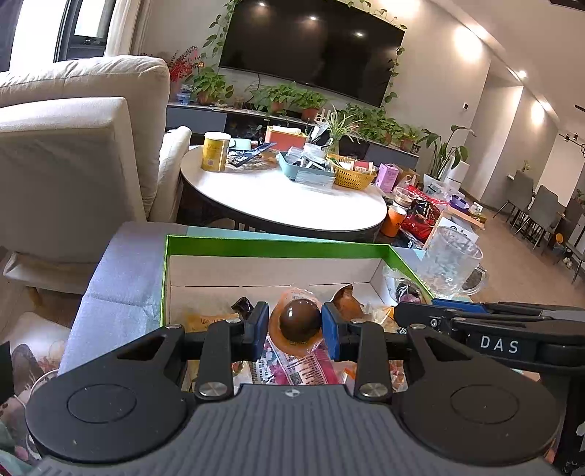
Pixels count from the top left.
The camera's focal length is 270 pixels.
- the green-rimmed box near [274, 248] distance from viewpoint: 0.29 meters.
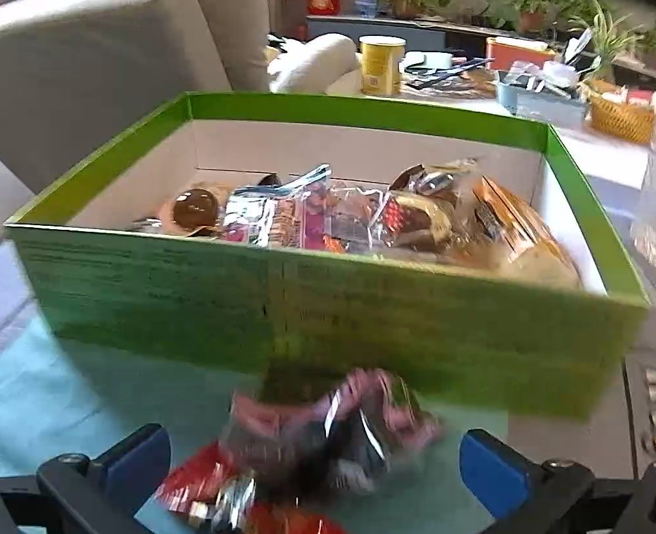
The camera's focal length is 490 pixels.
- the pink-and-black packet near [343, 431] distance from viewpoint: 0.15 meters.
